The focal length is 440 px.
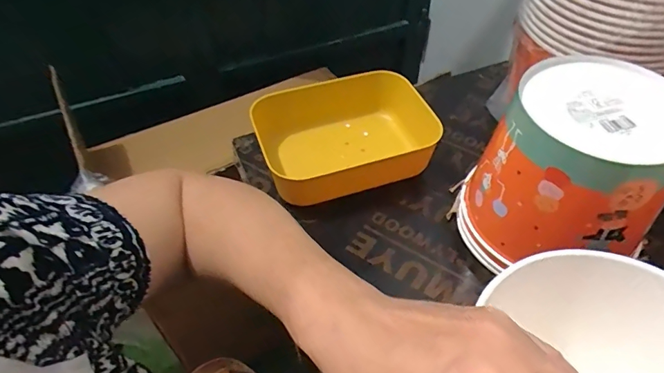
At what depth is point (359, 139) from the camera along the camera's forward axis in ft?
1.783

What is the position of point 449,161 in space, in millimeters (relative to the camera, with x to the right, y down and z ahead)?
(144, -31, 539)

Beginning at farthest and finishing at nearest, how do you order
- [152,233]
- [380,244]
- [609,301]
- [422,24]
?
1. [422,24]
2. [380,244]
3. [152,233]
4. [609,301]

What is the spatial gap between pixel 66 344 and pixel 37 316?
24mm

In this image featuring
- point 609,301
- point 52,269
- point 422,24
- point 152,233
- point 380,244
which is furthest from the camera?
point 422,24

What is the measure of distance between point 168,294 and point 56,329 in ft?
1.784

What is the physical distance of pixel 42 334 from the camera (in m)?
0.225

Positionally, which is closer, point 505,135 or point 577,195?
point 577,195

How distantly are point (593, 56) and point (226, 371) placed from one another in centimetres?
71.9

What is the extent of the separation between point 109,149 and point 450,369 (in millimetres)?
1139

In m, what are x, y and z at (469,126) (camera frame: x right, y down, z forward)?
(0.177, -0.077, 0.570)

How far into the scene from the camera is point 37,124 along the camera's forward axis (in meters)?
1.212

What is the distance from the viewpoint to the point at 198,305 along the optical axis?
78.3cm

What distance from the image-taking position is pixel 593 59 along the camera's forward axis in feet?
1.237

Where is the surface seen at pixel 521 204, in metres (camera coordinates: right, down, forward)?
(0.155, 0.014, 0.362)

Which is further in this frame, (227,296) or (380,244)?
(227,296)

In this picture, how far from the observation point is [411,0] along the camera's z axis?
142.7 centimetres

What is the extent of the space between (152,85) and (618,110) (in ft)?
4.129

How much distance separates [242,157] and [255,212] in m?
0.248

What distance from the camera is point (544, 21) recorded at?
0.428 metres

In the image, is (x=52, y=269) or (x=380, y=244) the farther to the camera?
(x=380, y=244)

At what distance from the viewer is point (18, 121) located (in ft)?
3.913

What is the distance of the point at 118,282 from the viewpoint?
0.269 meters
